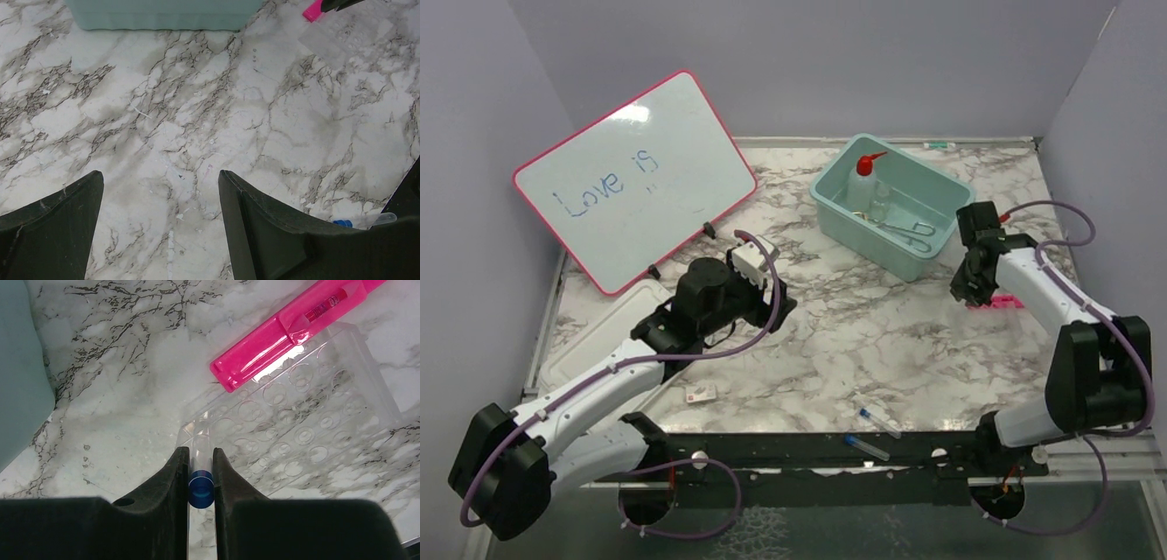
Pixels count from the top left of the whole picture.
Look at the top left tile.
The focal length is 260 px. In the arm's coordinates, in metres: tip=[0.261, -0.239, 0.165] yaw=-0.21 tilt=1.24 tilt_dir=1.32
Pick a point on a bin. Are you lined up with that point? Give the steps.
Bin: at (164, 14)
Going straight down, the gripper lands at: (150, 208)
Error right in the picture ≈ 0.009 m
Error up in the picture ≈ 0.240 m
Picture right, in the arm's axes = (cos(yaw), sin(yaw)) = (cos(-0.21), sin(-0.21)) = (0.978, -0.208)
Picture up, in the arm's axes = (-sin(yaw), cos(yaw)) = (0.208, 0.978)
Move = error right × picture right + error up × picture up = 0.009 × (0.978, -0.208) + 0.240 × (0.208, 0.978) = (0.059, 0.233) m
New position = tip + move = (0.261, -0.239) + (0.059, 0.233) = (0.320, -0.006) m
Distance to move = √(0.059² + 0.233²) = 0.240 m
Lined up (within 0.02 m)? 0.240 ≥ 0.02, so no
